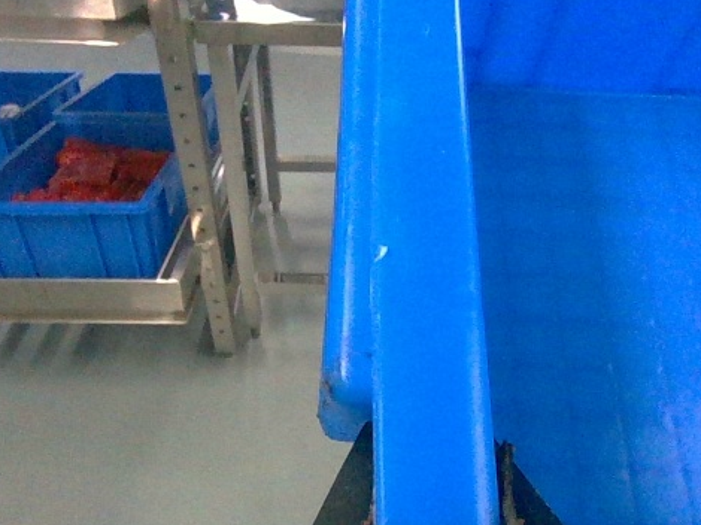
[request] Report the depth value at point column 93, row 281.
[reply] Relative to the camera, point column 93, row 281 sits at a depth of 114 cm.
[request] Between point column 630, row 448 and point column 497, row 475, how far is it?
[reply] The vector from point column 497, row 475 to point column 630, row 448 has a length of 18 cm.
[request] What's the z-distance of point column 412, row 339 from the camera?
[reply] Seen from the camera, point column 412, row 339 lies at a depth of 8 cm.
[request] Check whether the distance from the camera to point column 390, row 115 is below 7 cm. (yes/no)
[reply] no
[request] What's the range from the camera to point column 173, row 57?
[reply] The camera sees point column 173, row 57 at a depth of 101 cm.
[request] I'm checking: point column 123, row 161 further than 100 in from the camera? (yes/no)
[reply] no
